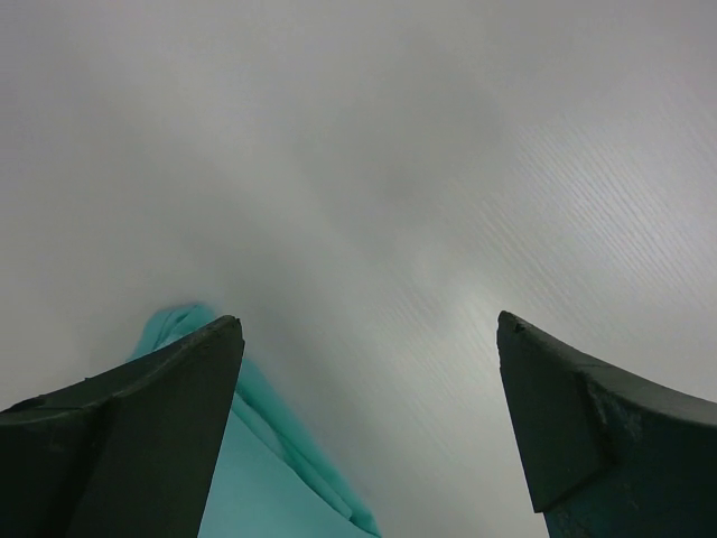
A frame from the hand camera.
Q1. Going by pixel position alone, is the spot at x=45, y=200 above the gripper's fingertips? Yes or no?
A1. yes

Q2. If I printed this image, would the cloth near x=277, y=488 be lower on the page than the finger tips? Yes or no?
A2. yes

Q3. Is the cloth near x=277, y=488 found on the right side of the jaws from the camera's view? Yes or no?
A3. no

